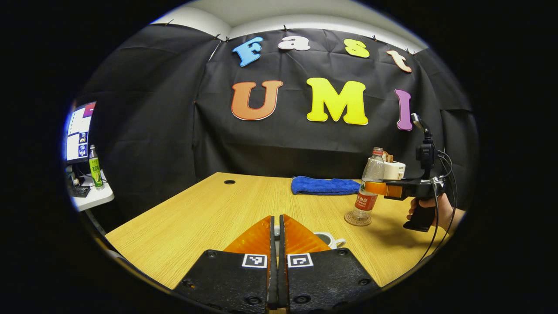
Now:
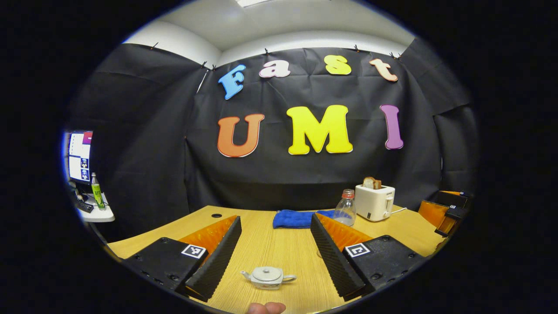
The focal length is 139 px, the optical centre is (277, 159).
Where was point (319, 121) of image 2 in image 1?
[338, 93]
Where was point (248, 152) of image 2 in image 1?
[264, 116]
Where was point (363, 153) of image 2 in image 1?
[377, 128]
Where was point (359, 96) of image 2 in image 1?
[376, 77]
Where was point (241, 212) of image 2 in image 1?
[255, 178]
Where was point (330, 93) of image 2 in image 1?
[349, 70]
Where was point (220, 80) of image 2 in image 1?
[235, 49]
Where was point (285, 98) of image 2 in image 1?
[305, 69]
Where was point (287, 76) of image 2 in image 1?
[306, 50]
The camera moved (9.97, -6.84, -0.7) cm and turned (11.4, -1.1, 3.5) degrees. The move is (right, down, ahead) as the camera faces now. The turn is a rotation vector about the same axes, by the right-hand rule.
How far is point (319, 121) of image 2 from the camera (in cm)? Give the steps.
Same point in image 1: (338, 93)
Lens distortion: too large to triangulate
Estimated depth ≈ 72.6 cm
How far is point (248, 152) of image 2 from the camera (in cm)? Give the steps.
Same point in image 1: (264, 116)
Lens distortion: too large to triangulate
Estimated depth ≈ 78.4 cm
